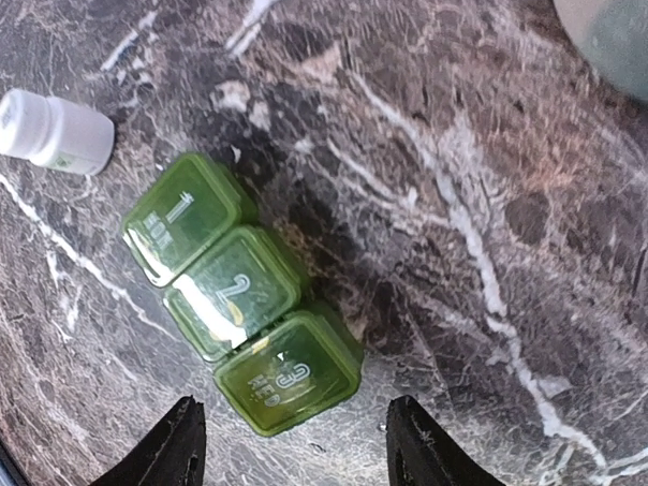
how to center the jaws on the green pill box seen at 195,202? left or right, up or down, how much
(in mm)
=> Left: 30 millimeters, then up: 48 millimeters.
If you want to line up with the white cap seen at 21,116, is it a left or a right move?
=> Left.
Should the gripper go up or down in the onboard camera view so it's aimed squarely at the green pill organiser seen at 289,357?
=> Up.
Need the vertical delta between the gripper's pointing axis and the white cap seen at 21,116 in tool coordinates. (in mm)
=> Up: 80 millimeters.
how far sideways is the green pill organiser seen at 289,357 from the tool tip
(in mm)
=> Left: 2 millimeters.
